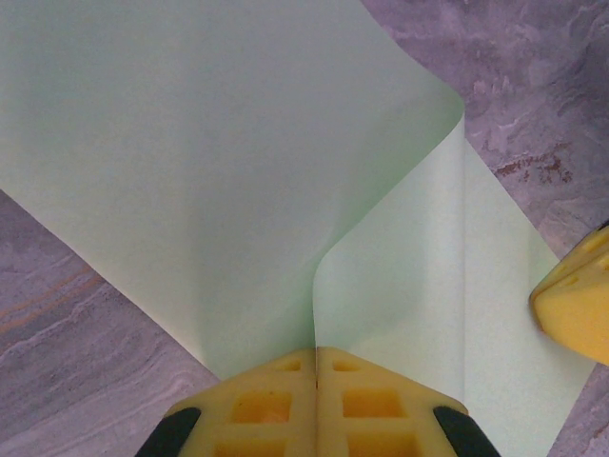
For the gripper to line up with the paper @ <190, 143>, what vertical move in the gripper frame is needed? Answer in mm. Roughly is fine. Answer: In the tool frame, the paper @ <190, 143>'s up/down displacement from the approach line is 52 mm up.
can u tell if the paper @ <190, 143> is left or right of gripper Answer: In the photo, the paper @ <190, 143> is found to the left of the gripper.
How far in front of the tool tip does the paper @ <190, 143> sit along the tool axis, ignoring sideways offset? Answer in mm. Roughly is fine. Answer: To be level with the paper @ <190, 143>, the gripper must still advance 19 mm.
